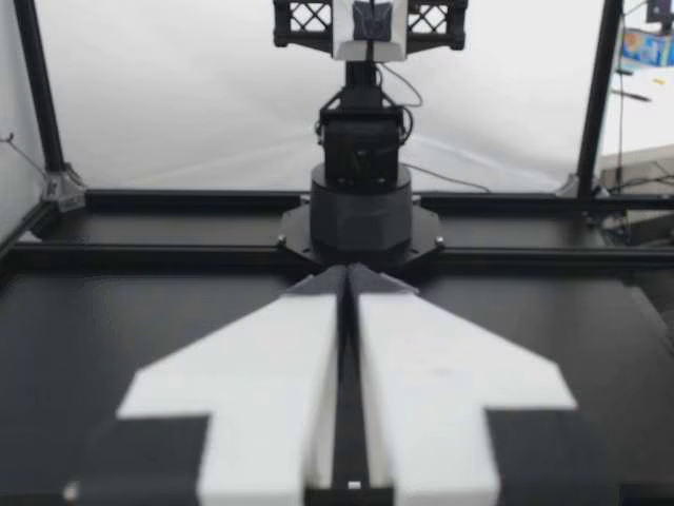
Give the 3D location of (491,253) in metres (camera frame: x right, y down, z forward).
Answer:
(0.155, 0.005, 0.781)

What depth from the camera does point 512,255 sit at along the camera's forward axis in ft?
2.564

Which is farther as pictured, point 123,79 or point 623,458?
point 123,79

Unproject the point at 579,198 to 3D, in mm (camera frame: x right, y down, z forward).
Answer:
(305, -70, 923)

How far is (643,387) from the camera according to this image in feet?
1.925

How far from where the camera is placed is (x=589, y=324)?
0.675 m

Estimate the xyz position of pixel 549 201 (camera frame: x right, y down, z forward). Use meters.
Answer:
(0.262, -0.065, 0.921)

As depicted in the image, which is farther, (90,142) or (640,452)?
(90,142)

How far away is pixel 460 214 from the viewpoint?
91.3 centimetres

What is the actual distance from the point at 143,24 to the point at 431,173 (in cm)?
46.6

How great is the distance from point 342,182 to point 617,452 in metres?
0.381

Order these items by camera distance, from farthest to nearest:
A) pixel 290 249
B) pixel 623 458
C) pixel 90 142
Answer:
pixel 90 142
pixel 290 249
pixel 623 458

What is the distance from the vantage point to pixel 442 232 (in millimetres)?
864

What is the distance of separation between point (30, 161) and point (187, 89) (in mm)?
243

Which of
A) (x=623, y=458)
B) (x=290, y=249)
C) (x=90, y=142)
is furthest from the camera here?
(x=90, y=142)

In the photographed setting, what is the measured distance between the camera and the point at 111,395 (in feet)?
1.891

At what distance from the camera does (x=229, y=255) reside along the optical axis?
0.774m

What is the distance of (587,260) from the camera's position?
782 millimetres

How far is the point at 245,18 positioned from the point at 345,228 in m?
0.392

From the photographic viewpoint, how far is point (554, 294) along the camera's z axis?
726 millimetres

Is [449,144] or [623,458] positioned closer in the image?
[623,458]

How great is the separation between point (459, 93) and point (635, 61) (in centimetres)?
93.3

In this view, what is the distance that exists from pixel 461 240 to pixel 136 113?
1.679 feet
